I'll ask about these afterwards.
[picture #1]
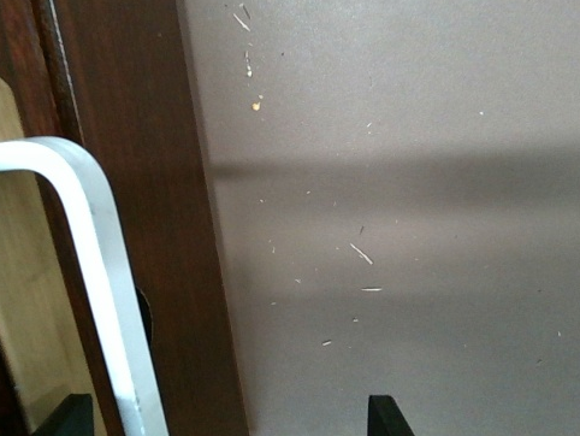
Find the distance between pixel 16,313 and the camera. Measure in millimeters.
127

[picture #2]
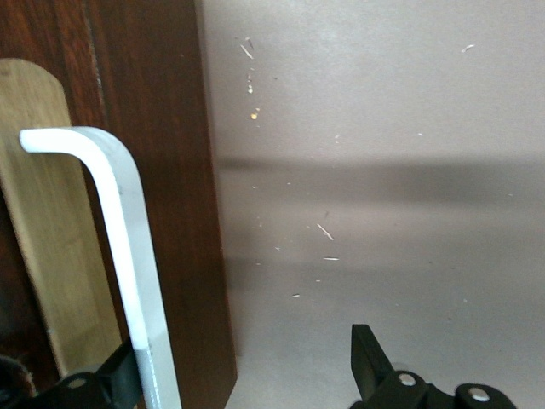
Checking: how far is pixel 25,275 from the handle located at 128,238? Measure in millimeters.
40

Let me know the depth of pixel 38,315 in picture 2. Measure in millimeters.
122

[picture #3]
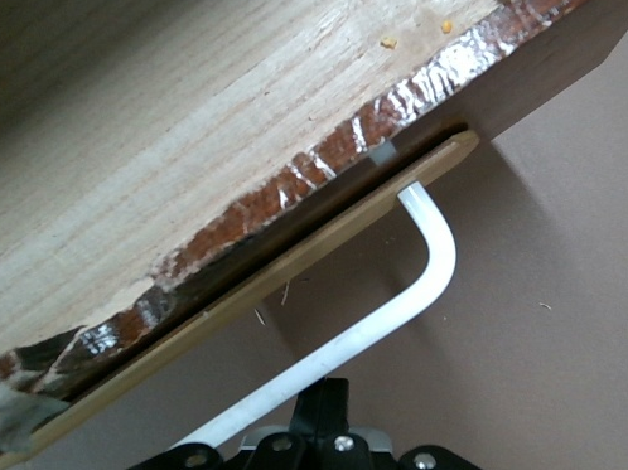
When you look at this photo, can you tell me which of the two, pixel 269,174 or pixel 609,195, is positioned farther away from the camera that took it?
pixel 609,195

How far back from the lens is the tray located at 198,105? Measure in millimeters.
228

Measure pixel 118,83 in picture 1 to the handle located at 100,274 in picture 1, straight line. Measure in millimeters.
97

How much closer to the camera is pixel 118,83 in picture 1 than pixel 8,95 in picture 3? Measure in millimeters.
67

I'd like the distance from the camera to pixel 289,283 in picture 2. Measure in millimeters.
278

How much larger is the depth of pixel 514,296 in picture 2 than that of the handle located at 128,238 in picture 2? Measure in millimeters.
118

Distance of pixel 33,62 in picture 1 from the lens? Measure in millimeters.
142

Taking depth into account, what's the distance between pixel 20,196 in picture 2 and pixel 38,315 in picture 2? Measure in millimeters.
45

